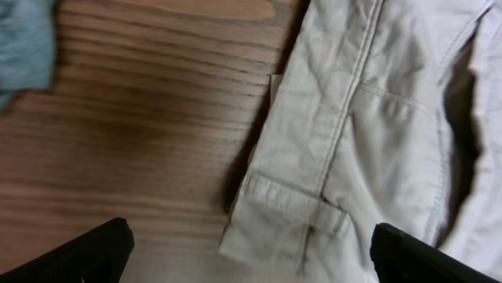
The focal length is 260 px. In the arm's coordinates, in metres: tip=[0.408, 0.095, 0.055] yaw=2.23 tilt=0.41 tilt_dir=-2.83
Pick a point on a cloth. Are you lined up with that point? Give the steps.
Cloth: pixel (27, 28)
Where the gripper would land: (240, 204)
Gap right in the image ≈ -0.091 m
Gap up in the image ≈ 0.080 m
Image right, in the arm's axes = (cos(yaw), sin(yaw)) = (cos(2.23), sin(2.23)) = (-0.612, 0.790)
Image up, in the arm's axes = (-sin(yaw), cos(yaw)) = (-0.790, -0.612)
Move = gap right · image right + gap up · image up = -0.091 · (-0.612, 0.790) + 0.080 · (-0.790, -0.612) = (-0.008, -0.121) m
New position = tip + move = (0.408, 0.095) + (-0.008, -0.121) = (0.400, -0.026) m
Length of the move = √((-0.008)² + (-0.121)²) = 0.121 m
Lined up (within 0.02 m)? 0.121 ≥ 0.02, so no
